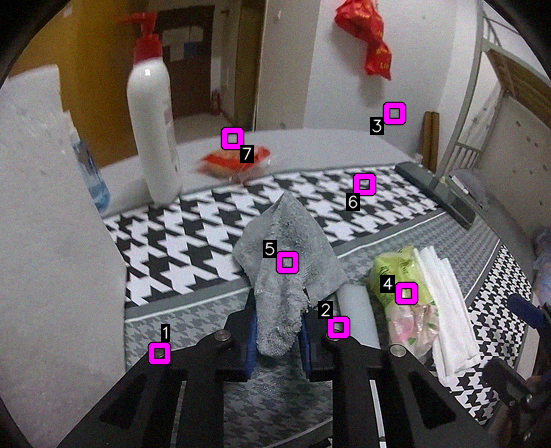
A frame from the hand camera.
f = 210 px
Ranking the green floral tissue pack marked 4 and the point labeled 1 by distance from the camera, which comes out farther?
The green floral tissue pack marked 4
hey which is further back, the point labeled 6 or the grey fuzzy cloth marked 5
The point labeled 6
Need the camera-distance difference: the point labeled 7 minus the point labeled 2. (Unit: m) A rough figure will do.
0.19 m
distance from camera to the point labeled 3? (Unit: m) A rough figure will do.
1.28 m
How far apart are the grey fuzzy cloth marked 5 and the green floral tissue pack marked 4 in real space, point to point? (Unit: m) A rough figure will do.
0.08 m
